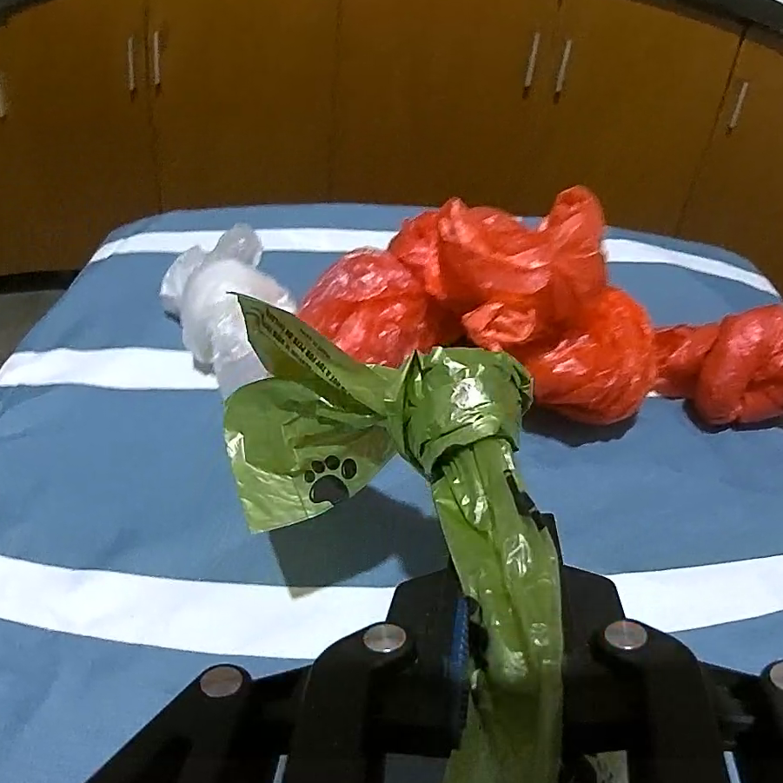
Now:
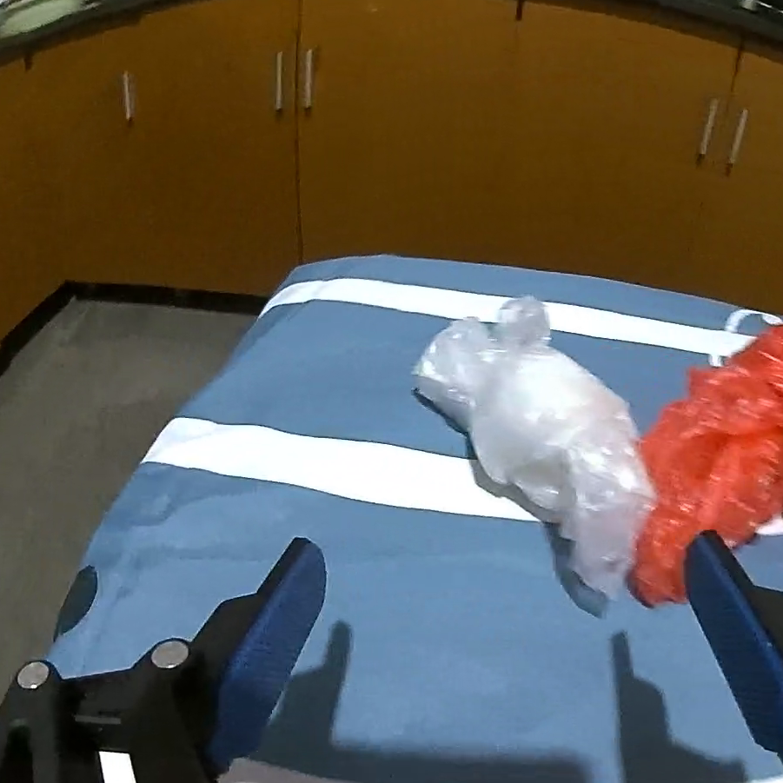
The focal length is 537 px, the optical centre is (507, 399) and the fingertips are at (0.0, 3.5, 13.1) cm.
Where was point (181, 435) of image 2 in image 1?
[14, 365]
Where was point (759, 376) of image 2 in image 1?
[392, 254]
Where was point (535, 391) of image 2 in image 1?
[204, 286]
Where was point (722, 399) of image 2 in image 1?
[349, 274]
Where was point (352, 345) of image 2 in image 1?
[133, 283]
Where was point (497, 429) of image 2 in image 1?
[188, 321]
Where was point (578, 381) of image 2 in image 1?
[243, 276]
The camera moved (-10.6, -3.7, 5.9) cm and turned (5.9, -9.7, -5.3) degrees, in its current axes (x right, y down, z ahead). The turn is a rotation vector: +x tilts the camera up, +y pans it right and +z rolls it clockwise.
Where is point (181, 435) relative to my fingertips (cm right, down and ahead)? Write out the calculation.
Match in image 1: (14, 365)
Lens distortion: too large to triangulate
Depth ≈ 20.1 cm
Right of the camera ≈ -14.2 cm
Down from the camera ≈ 1.6 cm
Offset = (right, down, depth) − fingertips = (-14.2, 1.6, 20.1) − (0.0, 3.5, 13.1) = (-14.2, -1.9, 7.0) cm
Is that point where the fingertips would close? no
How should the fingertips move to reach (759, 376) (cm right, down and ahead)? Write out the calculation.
Match in image 1: (392, 254)
Lens distortion: too large to triangulate
Depth ≈ 19.4 cm
Right of the camera ≈ 9.8 cm
Down from the camera ≈ -0.9 cm
Offset = (right, down, depth) − fingertips = (9.8, -0.9, 19.4) − (0.0, 3.5, 13.1) = (9.8, -4.4, 6.3) cm
Is that point where the fingertips would close? no
